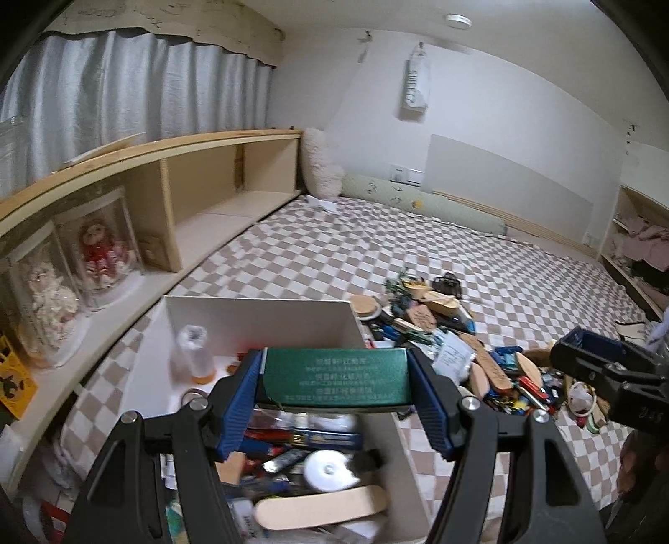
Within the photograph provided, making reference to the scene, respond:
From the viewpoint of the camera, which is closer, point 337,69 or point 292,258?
point 292,258

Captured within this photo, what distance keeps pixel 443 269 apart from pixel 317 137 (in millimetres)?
709

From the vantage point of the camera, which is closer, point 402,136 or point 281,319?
point 281,319

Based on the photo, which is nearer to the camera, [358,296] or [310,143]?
[358,296]

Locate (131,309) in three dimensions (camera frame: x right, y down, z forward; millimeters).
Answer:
(-380, 42, 378)

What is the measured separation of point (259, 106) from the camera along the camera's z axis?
3.409ft

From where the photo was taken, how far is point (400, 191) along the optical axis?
1.159 m

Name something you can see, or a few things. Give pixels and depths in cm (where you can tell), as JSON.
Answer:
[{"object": "clear bottle", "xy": [195, 356]}, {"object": "fluffy pillow", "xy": [320, 168], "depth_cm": 97.5}, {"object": "green box", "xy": [337, 379], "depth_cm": 10.2}, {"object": "low wooden shelf", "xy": [176, 197], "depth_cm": 69.1}, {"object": "long green bolster", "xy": [422, 201], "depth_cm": 114.1}, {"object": "white container", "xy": [259, 318], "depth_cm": 34.0}]

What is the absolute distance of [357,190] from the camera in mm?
1170

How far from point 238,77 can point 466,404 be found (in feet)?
4.177

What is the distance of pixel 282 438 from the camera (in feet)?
0.796

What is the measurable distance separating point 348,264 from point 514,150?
1.141 m

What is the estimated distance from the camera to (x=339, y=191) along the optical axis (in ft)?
3.632

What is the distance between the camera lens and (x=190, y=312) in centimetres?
31.2

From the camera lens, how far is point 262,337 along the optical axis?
1.175 feet

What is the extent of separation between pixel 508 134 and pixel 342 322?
52.36 inches

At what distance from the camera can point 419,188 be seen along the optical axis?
121.8 centimetres

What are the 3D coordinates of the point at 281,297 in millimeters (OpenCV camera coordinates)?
(-106, 20, 529)
